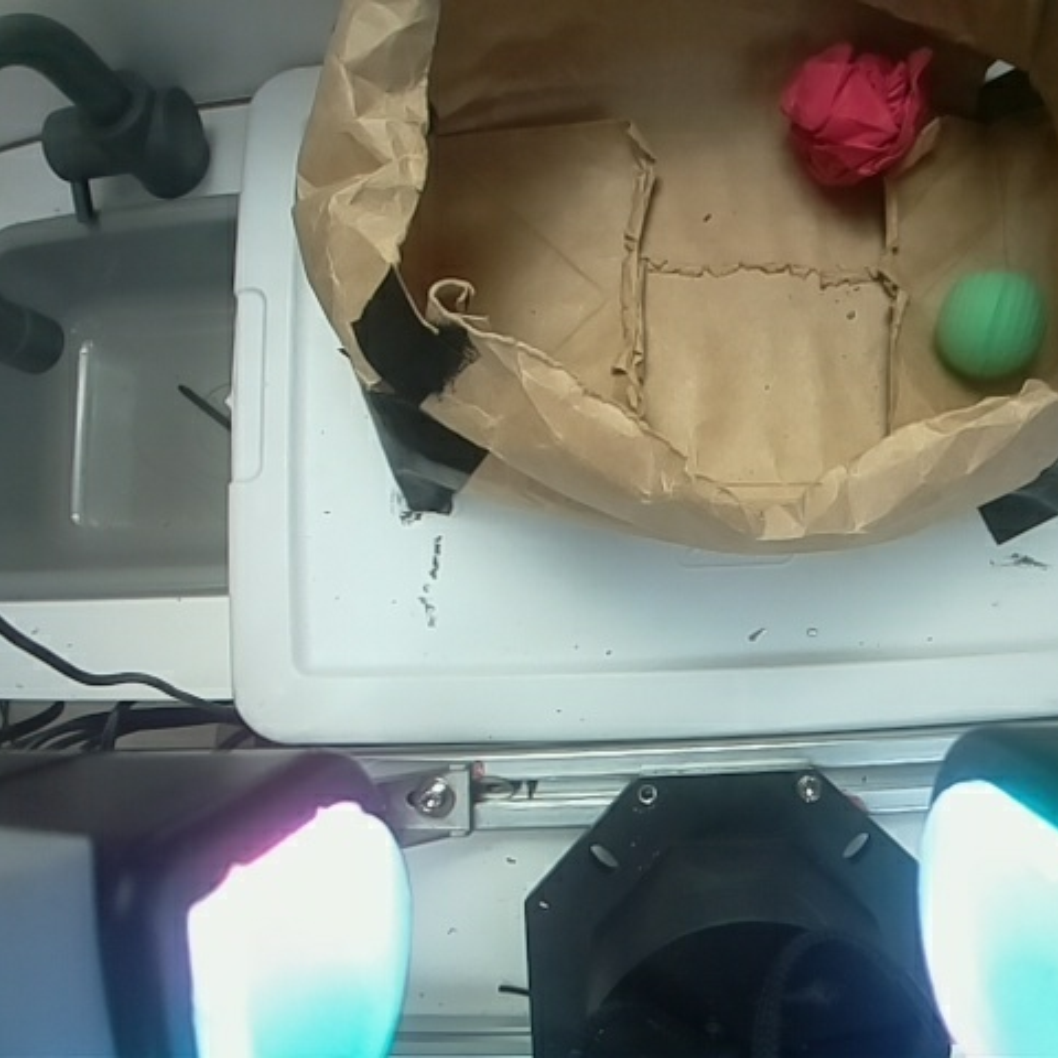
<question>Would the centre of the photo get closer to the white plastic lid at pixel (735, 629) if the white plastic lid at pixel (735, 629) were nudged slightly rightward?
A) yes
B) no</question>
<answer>B) no</answer>
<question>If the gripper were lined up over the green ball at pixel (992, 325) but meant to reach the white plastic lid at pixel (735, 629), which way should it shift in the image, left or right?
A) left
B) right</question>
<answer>A) left</answer>
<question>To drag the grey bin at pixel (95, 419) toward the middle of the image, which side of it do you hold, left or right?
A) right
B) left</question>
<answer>A) right</answer>
